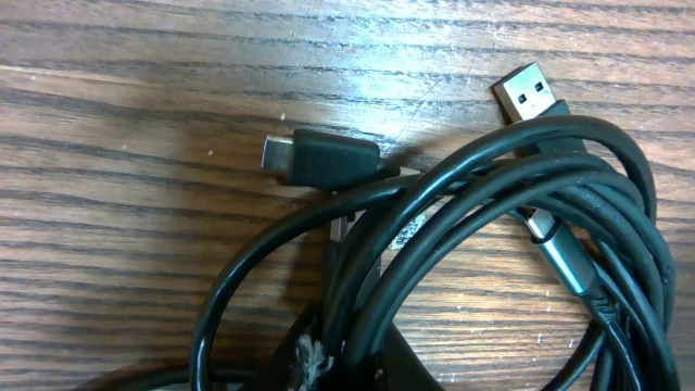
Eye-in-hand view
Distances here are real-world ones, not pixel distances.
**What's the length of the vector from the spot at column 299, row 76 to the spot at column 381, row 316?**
2 in

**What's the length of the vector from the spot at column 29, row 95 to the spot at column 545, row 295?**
6 in

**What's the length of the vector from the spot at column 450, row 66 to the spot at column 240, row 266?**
3 in

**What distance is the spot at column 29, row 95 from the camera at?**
3 in

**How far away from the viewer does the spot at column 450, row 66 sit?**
4 in

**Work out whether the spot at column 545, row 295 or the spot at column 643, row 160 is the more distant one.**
the spot at column 545, row 295

